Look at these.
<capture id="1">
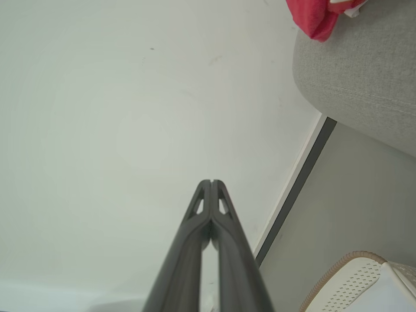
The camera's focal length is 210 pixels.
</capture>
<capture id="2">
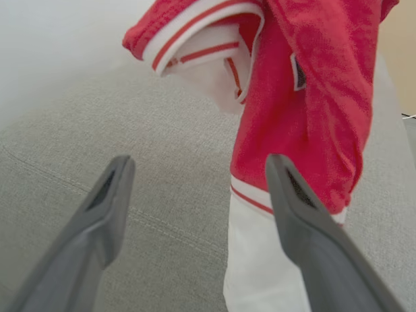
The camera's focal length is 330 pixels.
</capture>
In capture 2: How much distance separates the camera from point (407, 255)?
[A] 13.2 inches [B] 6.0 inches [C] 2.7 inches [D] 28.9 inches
[A] 13.2 inches
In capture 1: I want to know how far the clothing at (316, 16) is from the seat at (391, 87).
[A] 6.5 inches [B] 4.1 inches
[B] 4.1 inches
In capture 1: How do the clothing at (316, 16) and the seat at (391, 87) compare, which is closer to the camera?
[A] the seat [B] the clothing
[A] the seat
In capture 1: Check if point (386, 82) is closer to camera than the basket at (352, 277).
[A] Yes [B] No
[A] Yes
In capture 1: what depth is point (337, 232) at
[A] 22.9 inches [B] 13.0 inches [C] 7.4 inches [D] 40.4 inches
[A] 22.9 inches
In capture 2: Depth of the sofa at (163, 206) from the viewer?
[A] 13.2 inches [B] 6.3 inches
[A] 13.2 inches
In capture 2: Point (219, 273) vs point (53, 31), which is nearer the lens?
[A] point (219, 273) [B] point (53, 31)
[A] point (219, 273)
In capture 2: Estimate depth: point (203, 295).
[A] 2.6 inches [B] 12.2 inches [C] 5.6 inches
[B] 12.2 inches
